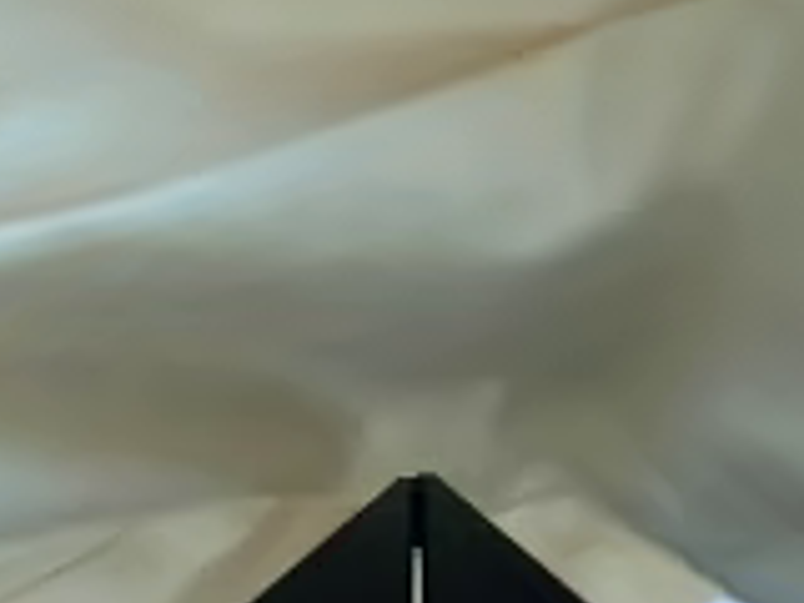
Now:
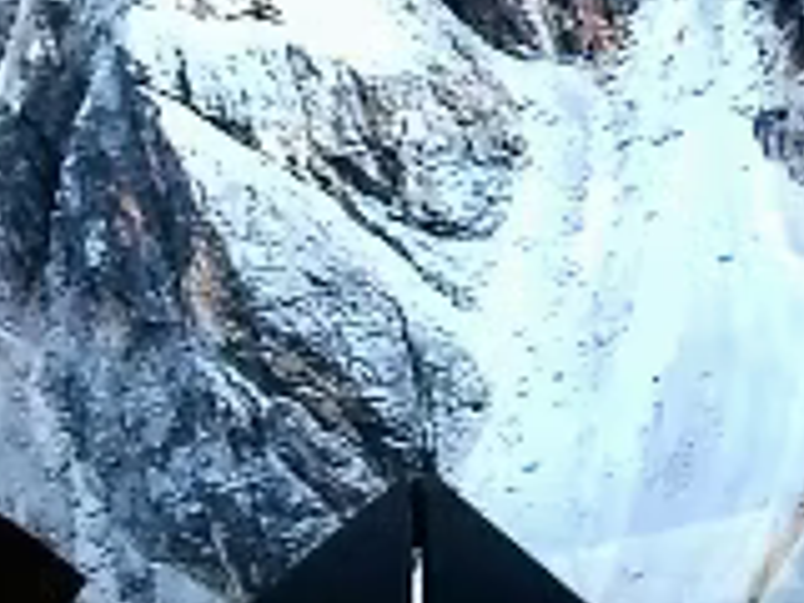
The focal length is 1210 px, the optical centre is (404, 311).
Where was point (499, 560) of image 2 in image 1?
on the gripper
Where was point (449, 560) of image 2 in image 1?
on the gripper
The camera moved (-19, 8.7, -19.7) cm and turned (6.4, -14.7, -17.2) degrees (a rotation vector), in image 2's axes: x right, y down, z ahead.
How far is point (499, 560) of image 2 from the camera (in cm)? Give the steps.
Same point in image 1: it moves with the camera, so can't triangulate
Estimated depth ≈ 13.3 cm
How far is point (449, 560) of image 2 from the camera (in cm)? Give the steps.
Same point in image 1: it moves with the camera, so can't triangulate
Estimated depth ≈ 13.2 cm
